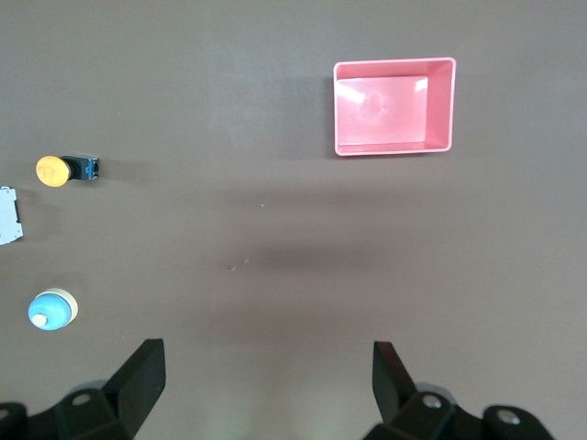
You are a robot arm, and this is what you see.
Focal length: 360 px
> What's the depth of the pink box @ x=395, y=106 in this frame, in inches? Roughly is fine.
19 inches.
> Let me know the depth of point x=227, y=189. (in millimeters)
521 millimeters.
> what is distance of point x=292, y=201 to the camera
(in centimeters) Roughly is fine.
53 centimeters.
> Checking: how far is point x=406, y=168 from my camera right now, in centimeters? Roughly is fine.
51 centimeters.
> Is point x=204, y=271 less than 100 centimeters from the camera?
Yes.
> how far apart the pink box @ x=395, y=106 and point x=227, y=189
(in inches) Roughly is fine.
10 inches.
